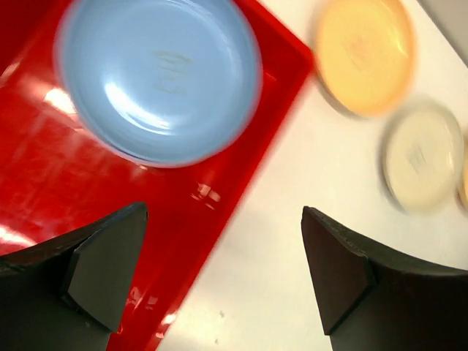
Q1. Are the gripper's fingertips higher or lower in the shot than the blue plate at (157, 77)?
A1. The gripper's fingertips are lower in the shot.

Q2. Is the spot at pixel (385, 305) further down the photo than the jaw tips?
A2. Yes.

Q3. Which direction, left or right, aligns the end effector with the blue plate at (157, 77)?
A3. Hmm, left.

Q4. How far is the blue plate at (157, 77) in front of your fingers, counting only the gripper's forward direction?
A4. Estimated 20.3 cm.

